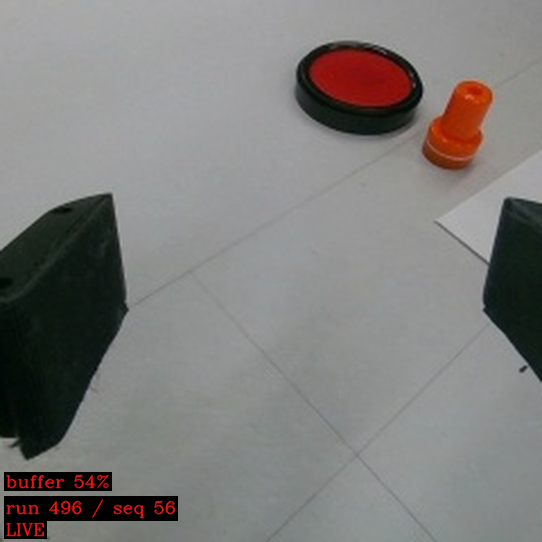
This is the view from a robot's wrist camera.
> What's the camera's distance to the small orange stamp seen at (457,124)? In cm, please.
About 22.6 centimetres
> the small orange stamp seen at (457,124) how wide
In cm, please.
About 2.2 centimetres
